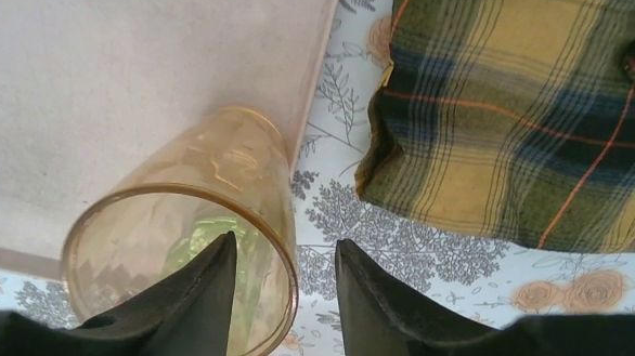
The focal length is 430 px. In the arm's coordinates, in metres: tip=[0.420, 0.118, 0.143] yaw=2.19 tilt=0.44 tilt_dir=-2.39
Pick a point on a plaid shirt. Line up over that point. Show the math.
Plaid shirt: at (503, 108)
Going straight down, the gripper lands at: (285, 245)
Error right in the picture: about 0.111 m
Error up in the picture: about 0.024 m
Picture right, in the arm's axes = (cos(yaw), sin(yaw)) = (cos(2.19), sin(2.19)) = (-0.580, 0.814)
Picture up, in the arm's axes = (-sin(yaw), cos(yaw)) = (-0.814, -0.580)
Move = error right * picture right + error up * picture up = 0.111 * (-0.580, 0.814) + 0.024 * (-0.814, -0.580) = (-0.084, 0.076) m
Target = tip + move = (0.420, 0.118) + (-0.084, 0.076) = (0.336, 0.194) m
Distance to move = sqrt((-0.084)^2 + 0.076^2) = 0.113 m
Lined up to begin with (within 0.02 m)? 0.113 >= 0.02, so no
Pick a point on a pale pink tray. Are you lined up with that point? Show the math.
Pale pink tray: at (89, 45)
Going straight down, the gripper lands at: (285, 245)
Error right in the picture: about -0.124 m
Error up in the picture: about 0.053 m
Picture right, in the arm's axes = (cos(yaw), sin(yaw)) = (cos(2.19), sin(2.19)) = (-0.580, 0.814)
Picture up, in the arm's axes = (-sin(yaw), cos(yaw)) = (-0.814, -0.580)
Move = error right * picture right + error up * picture up = -0.124 * (-0.580, 0.814) + 0.053 * (-0.814, -0.580) = (0.029, -0.132) m
Target = tip + move = (0.420, 0.118) + (0.029, -0.132) = (0.449, -0.014) m
Distance to move = sqrt(0.029^2 + (-0.132)^2) = 0.135 m
Lined up (within 0.02 m)? 0.135 >= 0.02, so no
